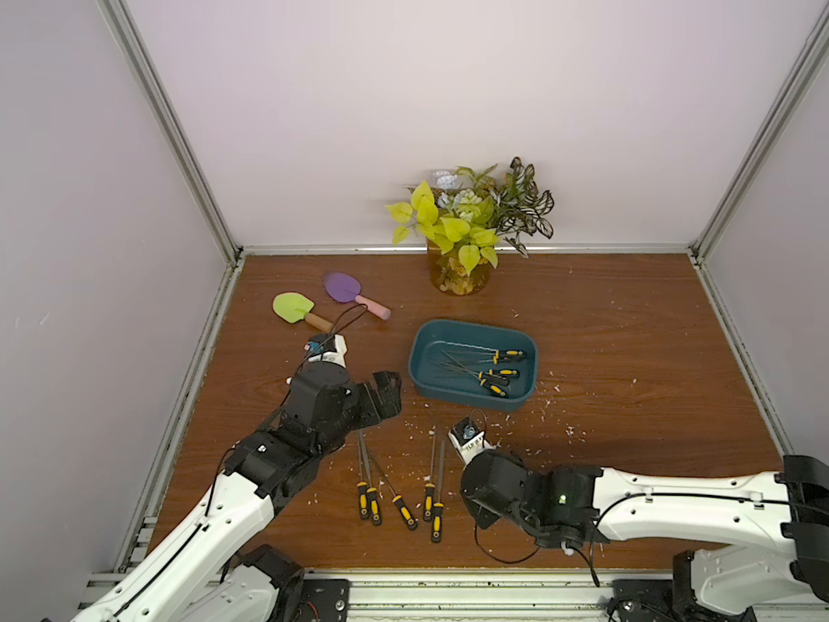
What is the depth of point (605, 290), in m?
1.16
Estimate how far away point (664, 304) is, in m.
1.14
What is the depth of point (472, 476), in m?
0.61
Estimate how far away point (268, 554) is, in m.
0.68
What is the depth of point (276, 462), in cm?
54.9
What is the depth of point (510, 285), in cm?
117.6
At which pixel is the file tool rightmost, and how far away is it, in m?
(507, 354), 1.010 m
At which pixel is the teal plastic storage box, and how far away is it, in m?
(481, 369), 1.009 m
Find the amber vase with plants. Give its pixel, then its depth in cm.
(460, 257), 96.5 cm
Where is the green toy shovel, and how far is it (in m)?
(292, 307), 1.134 m
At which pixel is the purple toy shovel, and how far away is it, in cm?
(342, 287), 117.1 cm
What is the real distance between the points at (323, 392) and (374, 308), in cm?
53.1
